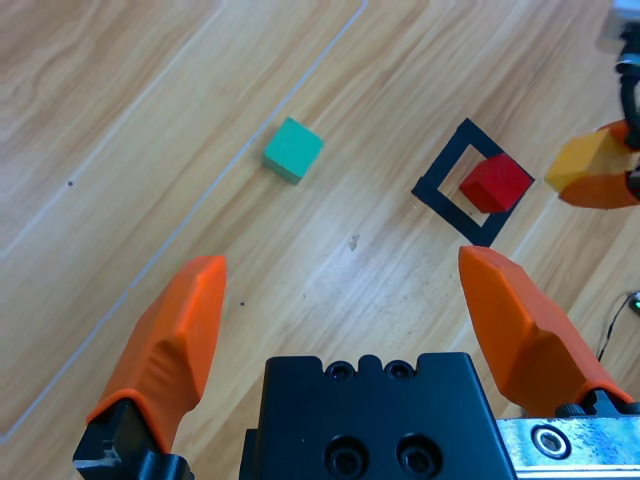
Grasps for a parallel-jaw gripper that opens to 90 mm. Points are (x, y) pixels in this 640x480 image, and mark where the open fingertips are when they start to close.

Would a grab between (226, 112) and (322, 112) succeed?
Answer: No

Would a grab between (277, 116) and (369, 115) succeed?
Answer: No

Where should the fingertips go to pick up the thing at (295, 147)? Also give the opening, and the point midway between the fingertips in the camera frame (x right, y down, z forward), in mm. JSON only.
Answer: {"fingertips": [[263, 137], [318, 175]], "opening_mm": 62, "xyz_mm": [-26, -81, 369]}

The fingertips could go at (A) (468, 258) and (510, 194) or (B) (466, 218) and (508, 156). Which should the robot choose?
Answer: B

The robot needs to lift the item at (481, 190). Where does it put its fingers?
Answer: [[464, 221], [509, 152]]

